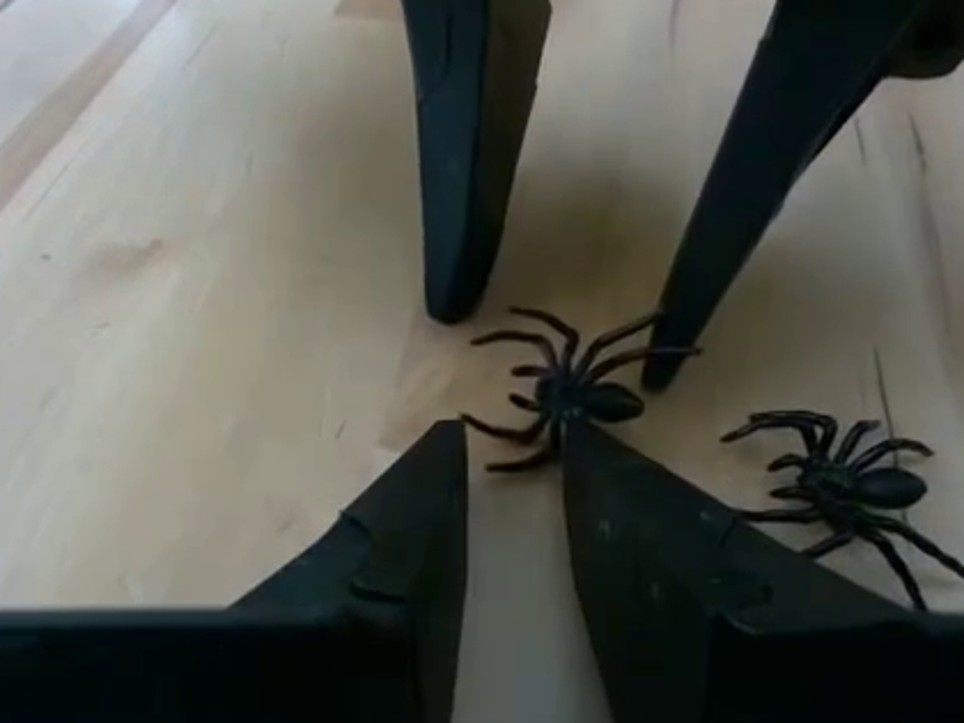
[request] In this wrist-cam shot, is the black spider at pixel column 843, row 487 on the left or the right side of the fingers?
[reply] Measured against the claw, the black spider at pixel column 843, row 487 lies right.
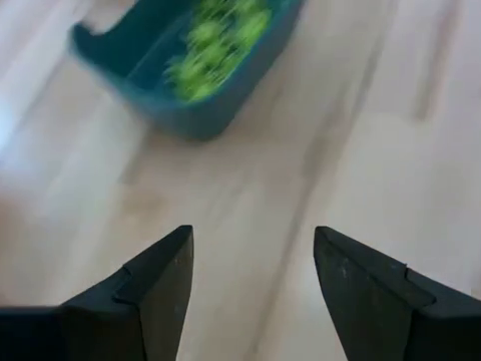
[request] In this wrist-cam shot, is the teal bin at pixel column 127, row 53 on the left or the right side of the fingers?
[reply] Measured against the claw, the teal bin lies left.
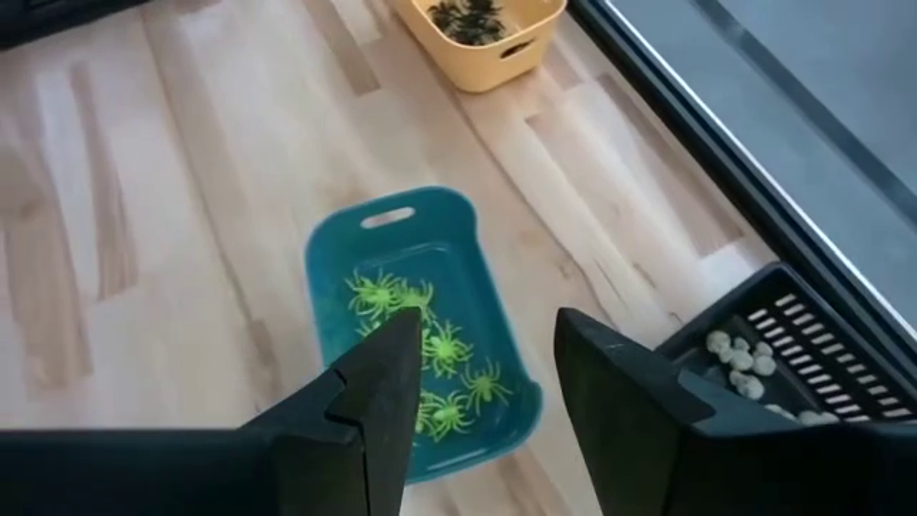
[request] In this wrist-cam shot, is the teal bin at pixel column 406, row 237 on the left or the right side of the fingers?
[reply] Measured against the claw, the teal bin at pixel column 406, row 237 lies left.
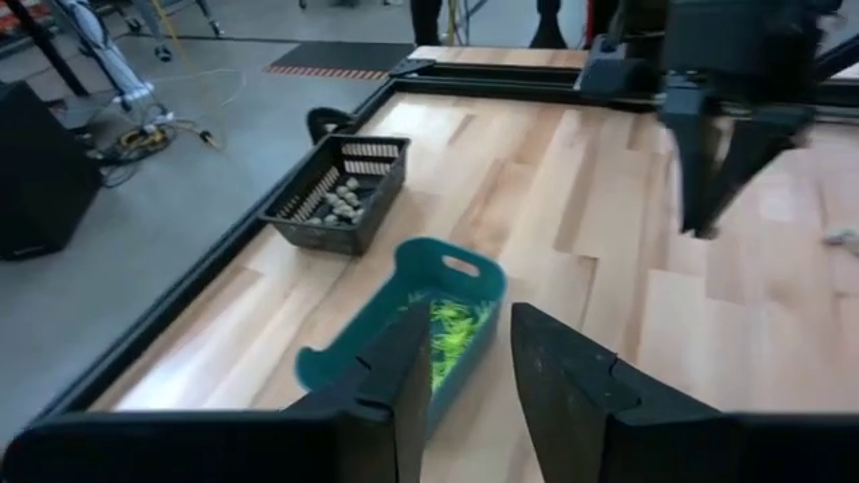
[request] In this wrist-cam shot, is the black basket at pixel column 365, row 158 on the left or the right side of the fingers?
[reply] Measured against the claw, the black basket lies left.
